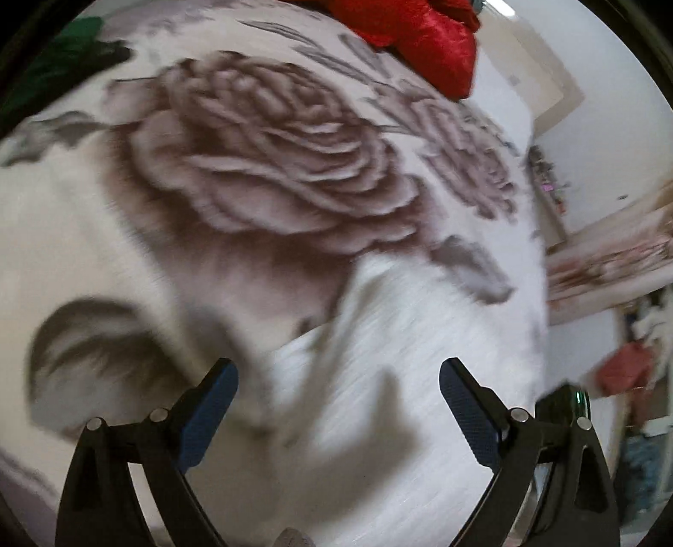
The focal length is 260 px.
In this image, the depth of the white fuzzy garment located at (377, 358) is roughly 0.241m.
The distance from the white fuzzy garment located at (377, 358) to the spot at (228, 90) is 0.387m.
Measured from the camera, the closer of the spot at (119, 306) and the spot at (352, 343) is the spot at (119, 306).
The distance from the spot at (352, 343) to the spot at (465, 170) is 0.513m.
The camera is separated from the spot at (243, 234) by 0.236m.
